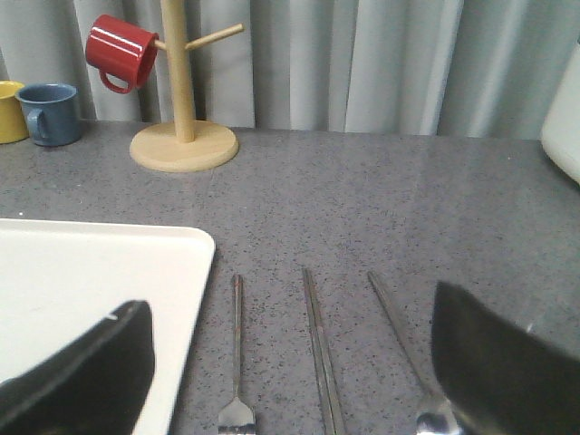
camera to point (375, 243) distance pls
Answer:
18.5 inches.
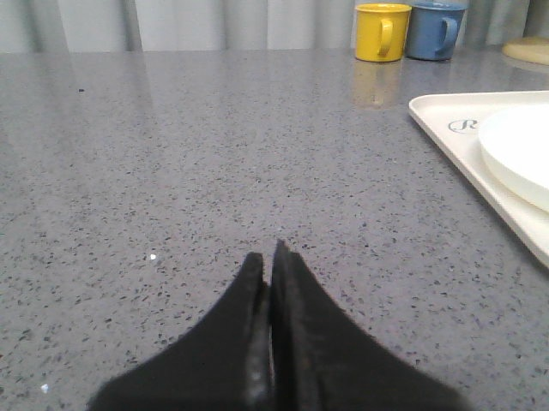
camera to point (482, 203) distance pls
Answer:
10.3 inches.
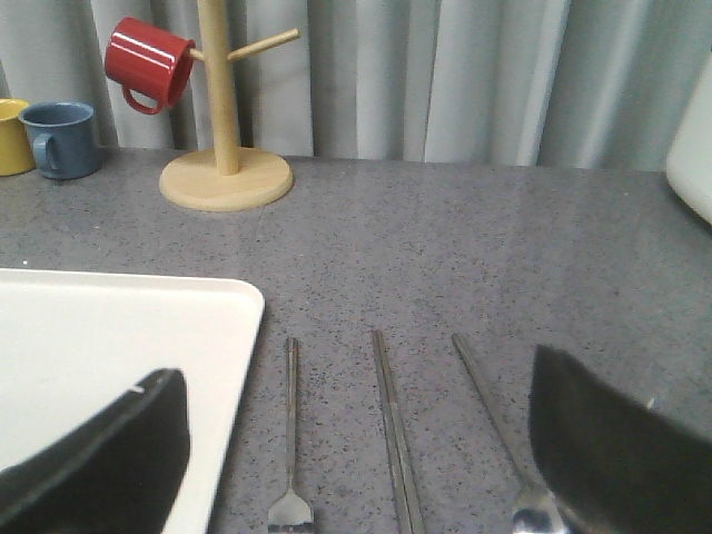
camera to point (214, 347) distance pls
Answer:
16.0 inches.
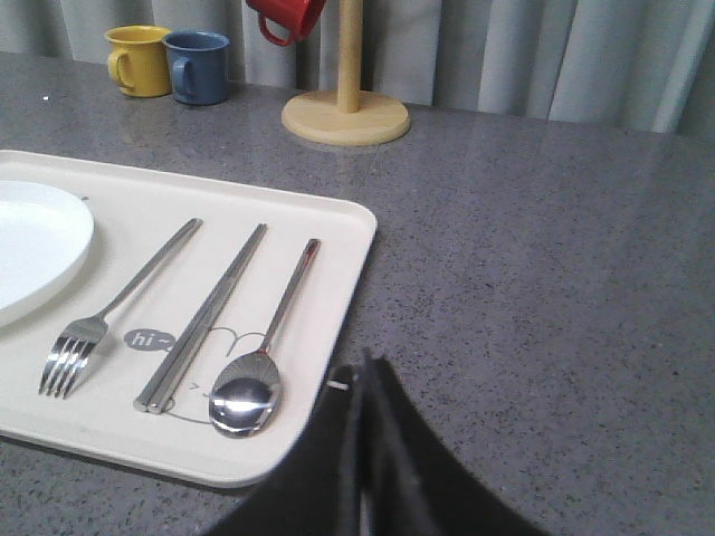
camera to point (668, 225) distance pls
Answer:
19.0 inches.
